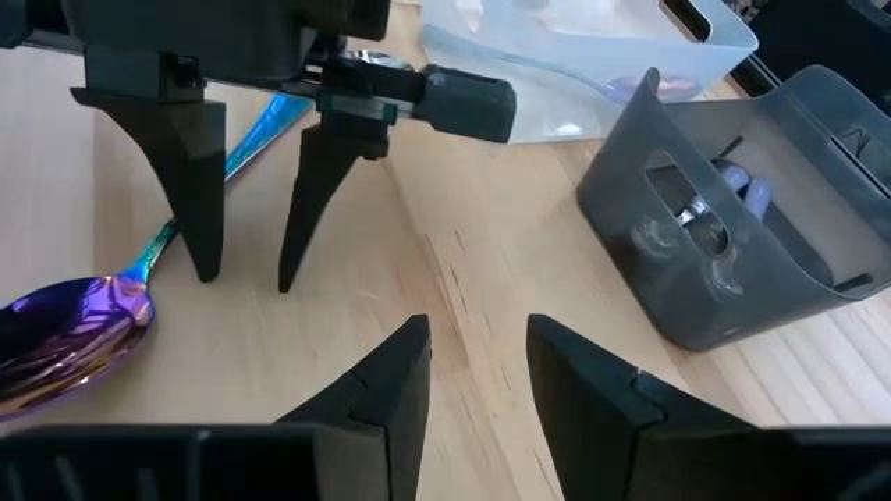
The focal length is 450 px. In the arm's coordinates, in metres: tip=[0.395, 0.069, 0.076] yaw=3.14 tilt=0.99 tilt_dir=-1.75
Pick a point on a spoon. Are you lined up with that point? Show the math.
Spoon: pixel (75, 326)
Spot straight below the gripper: (409, 423)
Error right in the picture: about -0.120 m
Error up in the picture: about 0.019 m
Picture right, in the arm's axes = (cos(yaw), sin(yaw)) = (cos(3.14), sin(3.14)) = (-1.000, 0.002)
Picture up, in the arm's axes = (-sin(yaw), cos(yaw)) = (-0.002, -1.000)
Move = error right * picture right + error up * picture up = -0.120 * (-1.000, 0.002) + 0.019 * (-0.002, -1.000) = (0.120, -0.019) m
New position = tip + move = (0.395, 0.069) + (0.120, -0.019) = (0.515, 0.050) m
Distance to move = sqrt(0.120^2 + (-0.019)^2) = 0.121 m
Lined up (within 0.02 m)? 0.121 >= 0.02, so no
